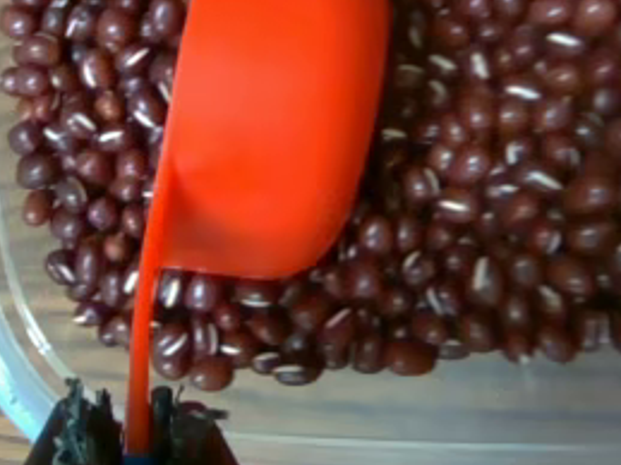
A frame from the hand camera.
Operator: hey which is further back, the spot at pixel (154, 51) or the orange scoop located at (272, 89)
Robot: the spot at pixel (154, 51)
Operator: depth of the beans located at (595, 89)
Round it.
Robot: about 5 in
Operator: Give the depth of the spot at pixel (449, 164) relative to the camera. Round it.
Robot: about 5 in
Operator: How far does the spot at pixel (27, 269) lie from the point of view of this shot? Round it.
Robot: about 5 in
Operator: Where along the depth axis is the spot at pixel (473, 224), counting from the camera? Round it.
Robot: about 5 in
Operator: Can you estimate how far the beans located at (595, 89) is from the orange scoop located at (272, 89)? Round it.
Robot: about 2 in
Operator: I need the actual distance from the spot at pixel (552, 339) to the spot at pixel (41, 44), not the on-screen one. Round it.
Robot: about 4 in
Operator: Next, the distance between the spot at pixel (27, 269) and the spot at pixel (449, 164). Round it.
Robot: about 3 in
